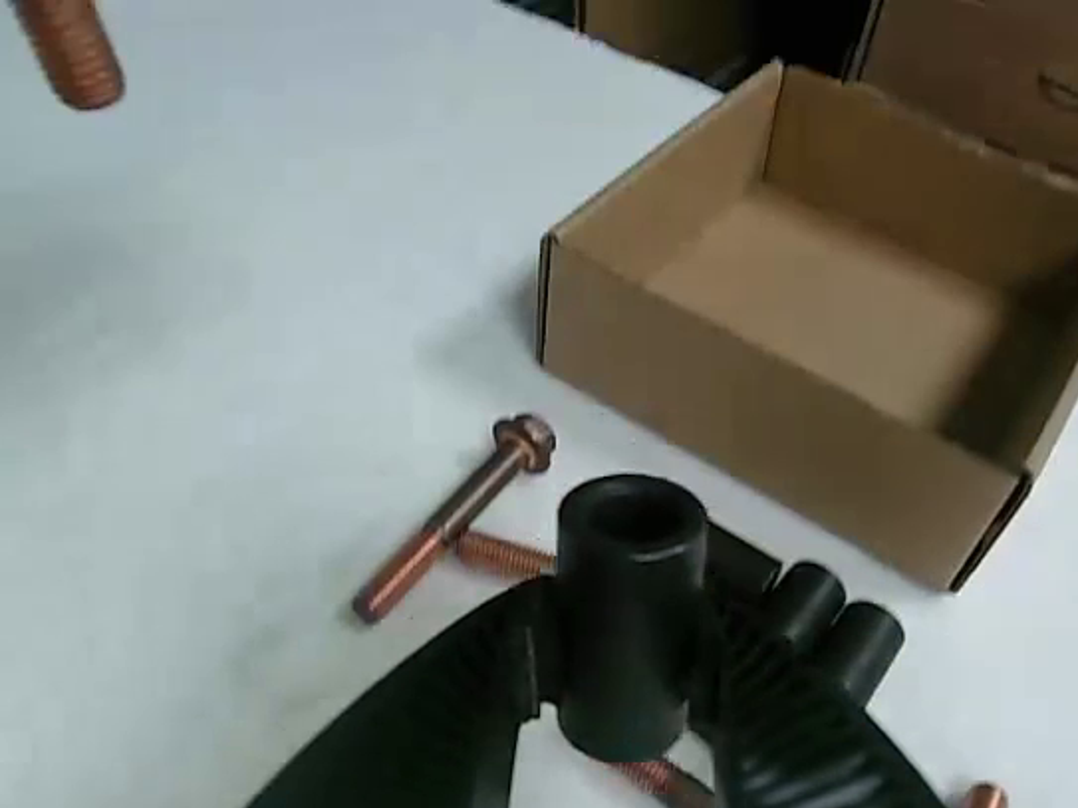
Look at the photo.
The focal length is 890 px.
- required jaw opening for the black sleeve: 2 cm
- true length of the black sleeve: 4 cm
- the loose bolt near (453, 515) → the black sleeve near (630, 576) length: 14 cm
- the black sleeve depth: 11 cm
